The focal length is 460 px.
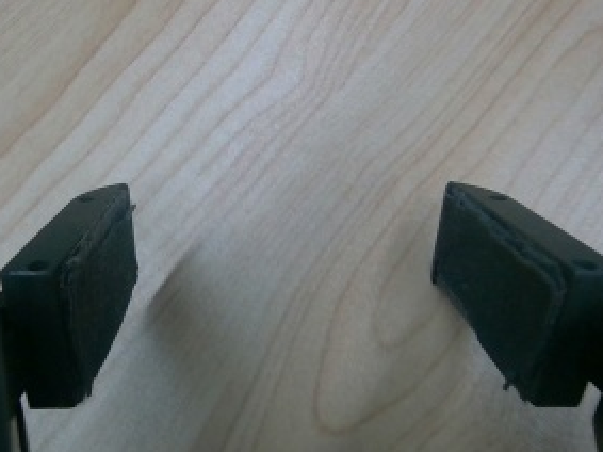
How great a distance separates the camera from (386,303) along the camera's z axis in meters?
0.11

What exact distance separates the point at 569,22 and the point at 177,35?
0.367 feet

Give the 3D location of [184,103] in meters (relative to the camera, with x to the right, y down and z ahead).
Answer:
(-0.034, -0.035, 0.130)

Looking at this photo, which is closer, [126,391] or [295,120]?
[126,391]

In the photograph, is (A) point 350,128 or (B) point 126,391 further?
(A) point 350,128

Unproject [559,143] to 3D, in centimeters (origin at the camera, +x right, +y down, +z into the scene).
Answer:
(6.4, -2.1, 12.3)

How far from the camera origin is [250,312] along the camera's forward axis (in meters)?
0.11

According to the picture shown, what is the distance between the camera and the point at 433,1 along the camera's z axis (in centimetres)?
14.0

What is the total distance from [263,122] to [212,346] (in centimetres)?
6.1

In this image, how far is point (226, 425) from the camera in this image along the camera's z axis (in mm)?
101

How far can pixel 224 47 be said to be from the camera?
0.448 ft

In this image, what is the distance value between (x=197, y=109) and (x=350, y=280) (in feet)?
0.21

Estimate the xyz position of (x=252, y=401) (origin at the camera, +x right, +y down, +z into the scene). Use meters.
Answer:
(-0.011, 0.039, 0.102)

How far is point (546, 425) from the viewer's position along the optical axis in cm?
10.1

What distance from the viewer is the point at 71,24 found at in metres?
0.14

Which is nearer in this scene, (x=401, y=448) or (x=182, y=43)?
(x=401, y=448)

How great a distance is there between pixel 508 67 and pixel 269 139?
68mm

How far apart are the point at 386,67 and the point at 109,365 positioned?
0.11 metres

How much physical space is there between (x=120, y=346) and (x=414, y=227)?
7.6 cm

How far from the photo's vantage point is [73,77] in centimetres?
13.2

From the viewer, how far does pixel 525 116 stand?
0.413 ft
